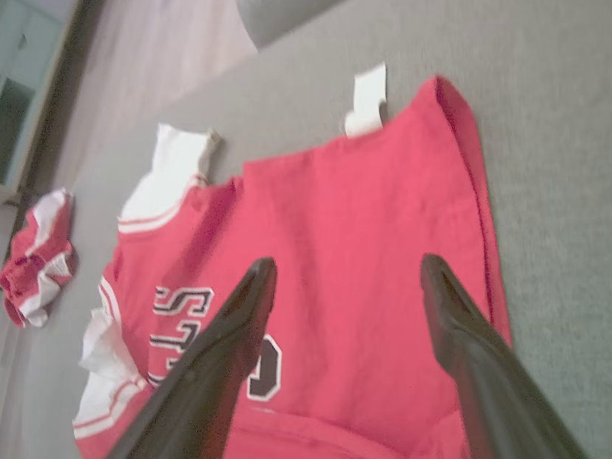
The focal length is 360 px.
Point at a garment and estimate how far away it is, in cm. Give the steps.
Position in the image: (37, 270)
Edge pixels: (9, 315), (70, 207)
Size in pixels = sqrt((70 - 9)^2 + (315 - 207)^2) = 124 px
Real size ≈ 19.0 cm
Distance from the camera = focal length * real size / size in pixels = 360 * 19.0 / 124 = 55.2 cm
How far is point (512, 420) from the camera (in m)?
0.06
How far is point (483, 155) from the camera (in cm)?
19.8
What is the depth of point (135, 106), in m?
1.48
